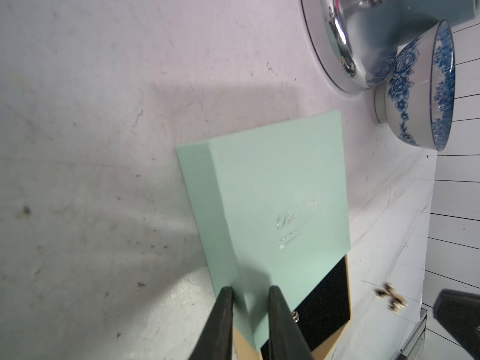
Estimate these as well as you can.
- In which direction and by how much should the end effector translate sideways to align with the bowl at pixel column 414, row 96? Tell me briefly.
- From here, 162 mm right.
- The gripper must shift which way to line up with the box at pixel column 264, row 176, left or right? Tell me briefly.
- My answer: right.
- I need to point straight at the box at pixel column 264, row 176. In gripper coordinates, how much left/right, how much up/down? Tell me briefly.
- Shift 11 mm right and 50 mm up.
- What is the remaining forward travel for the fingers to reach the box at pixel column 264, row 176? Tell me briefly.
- Estimated 15 mm.
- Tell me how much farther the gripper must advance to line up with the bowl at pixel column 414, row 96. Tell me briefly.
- Around 135 mm forward.
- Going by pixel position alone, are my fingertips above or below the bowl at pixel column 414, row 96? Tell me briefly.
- In the photo, the fingertips are below the bowl at pixel column 414, row 96.
